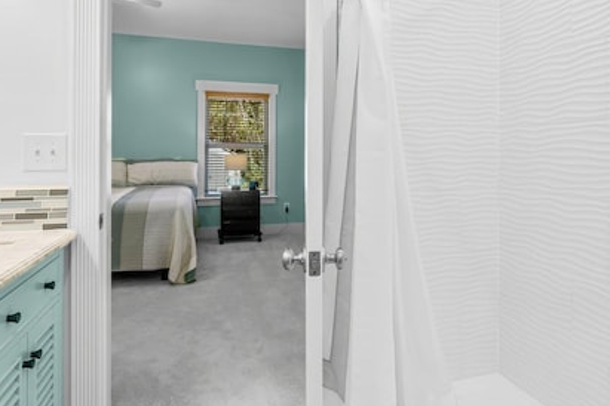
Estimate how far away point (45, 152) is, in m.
1.409
